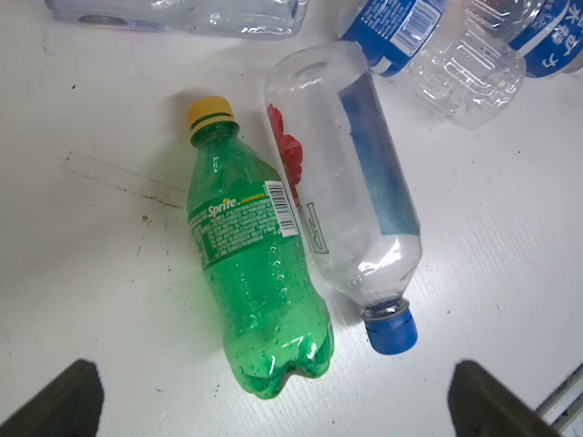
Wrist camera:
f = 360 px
### How far apart are the jaw tips and the yellow cap at 211,109?
0.163 meters

### Distance, please: fingertips to the green bottle at 279,339.
0.088 meters

